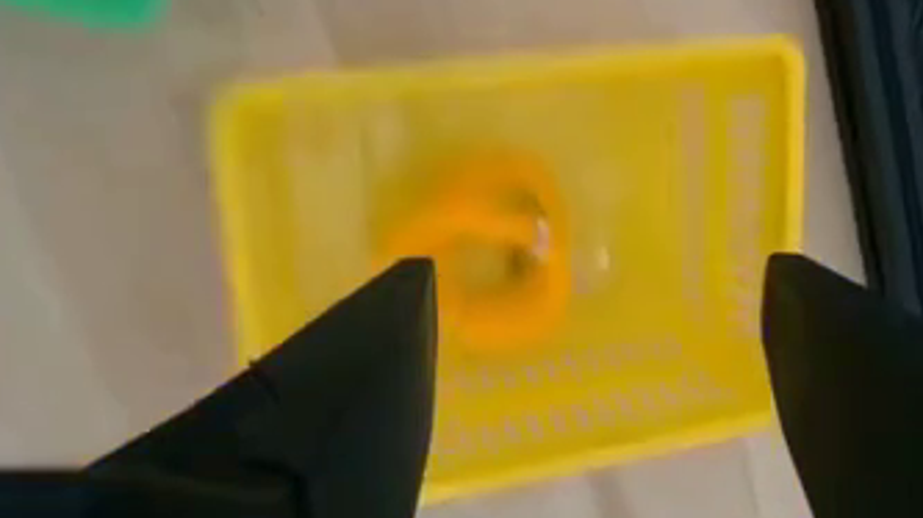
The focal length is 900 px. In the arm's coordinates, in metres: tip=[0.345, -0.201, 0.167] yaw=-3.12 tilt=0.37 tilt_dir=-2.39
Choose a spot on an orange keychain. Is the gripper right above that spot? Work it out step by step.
Orange keychain: at (480, 242)
Where the gripper would land: (388, 140)
Error right in the image ~ 0.028 m
Error up in the image ~ -0.033 m
Image right, in the arm's axes = (cos(yaw), sin(yaw)) = (cos(-3.12), sin(-3.12)) = (-1.000, -0.022)
Image up, in the arm's axes = (-sin(yaw), cos(yaw)) = (0.022, -1.000)
Move = error right * image right + error up * image up = 0.028 * (-1.000, -0.022) + (-0.033) * (0.022, -1.000) = (-0.029, 0.032) m
Target = tip + move = (0.345, -0.201) + (-0.029, 0.032) = (0.316, -0.169) m
Distance to move = sqrt((-0.029)**2 + 0.032**2) = 0.043 m
Lined up (within 0.02 m)? 0.043 >= 0.02, so no
